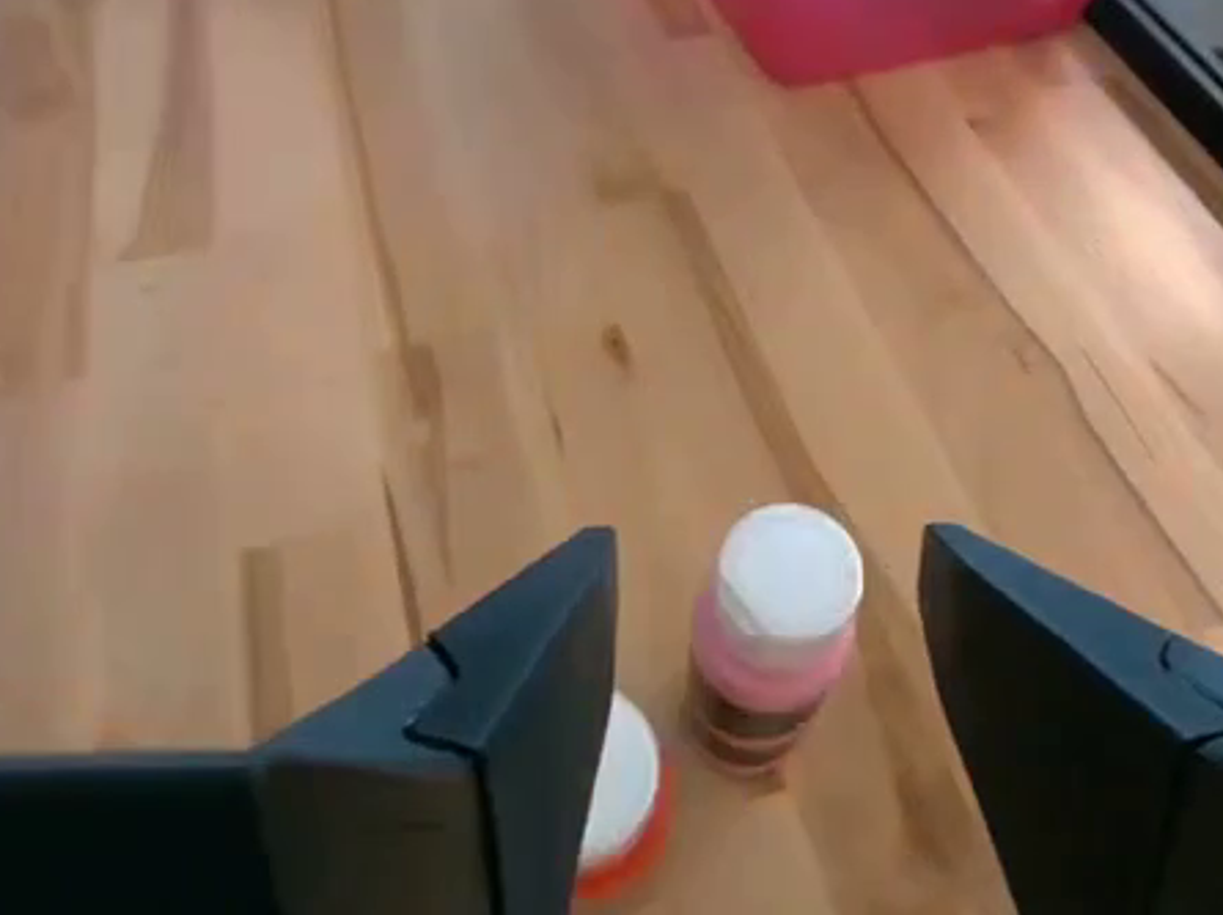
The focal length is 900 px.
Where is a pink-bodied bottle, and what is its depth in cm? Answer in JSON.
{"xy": [773, 619], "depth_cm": 15.6}
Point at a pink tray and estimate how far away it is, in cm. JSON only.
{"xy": [839, 12], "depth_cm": 36.6}
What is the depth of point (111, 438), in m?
0.28
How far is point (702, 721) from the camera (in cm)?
21.0
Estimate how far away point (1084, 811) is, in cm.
7.1
